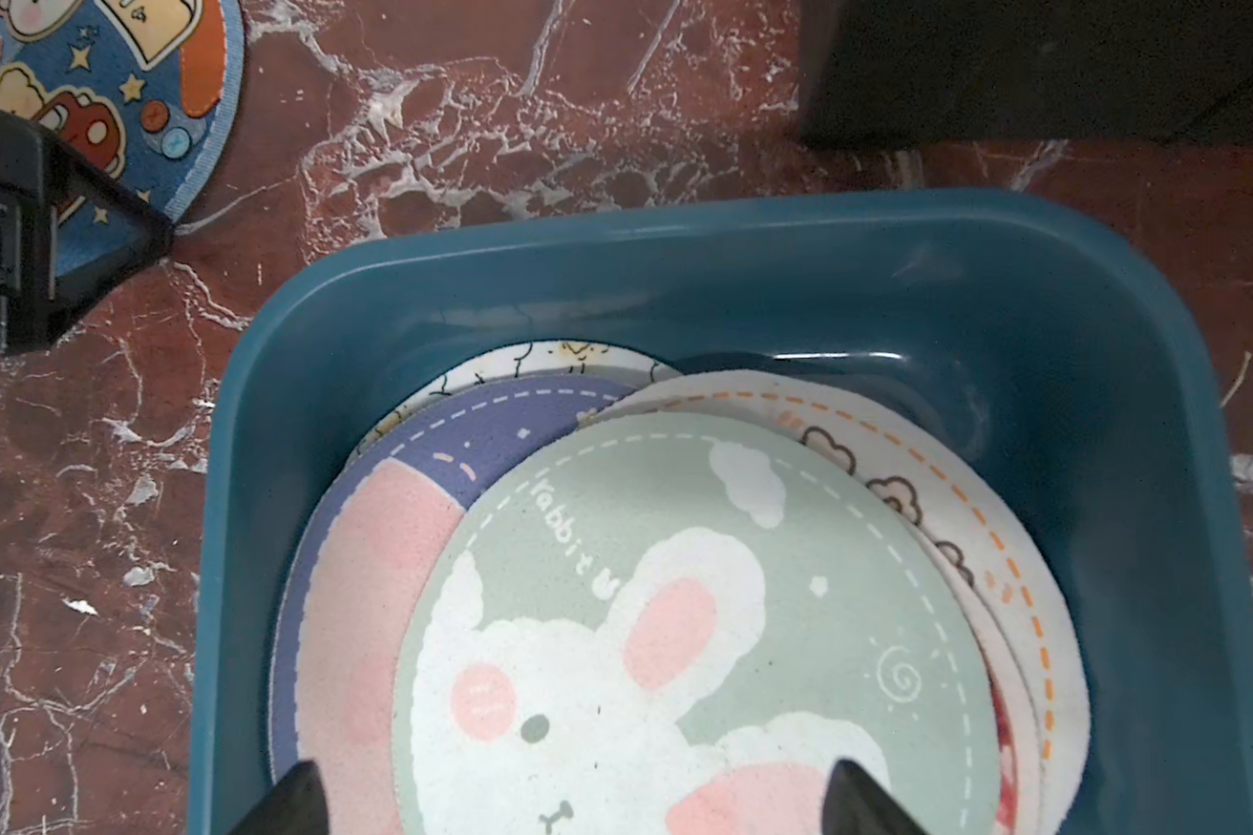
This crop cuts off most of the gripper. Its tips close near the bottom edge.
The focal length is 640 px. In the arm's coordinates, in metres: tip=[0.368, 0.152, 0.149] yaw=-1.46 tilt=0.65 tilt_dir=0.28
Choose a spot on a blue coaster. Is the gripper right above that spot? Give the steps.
Blue coaster: pixel (79, 20)
Spot straight below the gripper: (614, 668)
Offset right in the image: about -0.240 m
Offset up in the image: about 0.249 m
Image right, in the arm's axes = (cos(yaw), sin(yaw)) = (cos(-1.46), sin(-1.46)) = (0.111, -0.994)
Image up, in the arm's axes = (-sin(yaw), cos(yaw)) = (0.994, 0.111)
Move = offset right * image right + offset up * image up = -0.240 * (0.111, -0.994) + 0.249 * (0.994, 0.111) = (0.221, 0.266) m
New position = tip + move = (0.368, 0.152) + (0.221, 0.266) = (0.589, 0.418) m
Distance to move = sqrt(0.221^2 + 0.266^2) = 0.346 m
Lined up (within 0.02 m)? 0.346 >= 0.02, so no
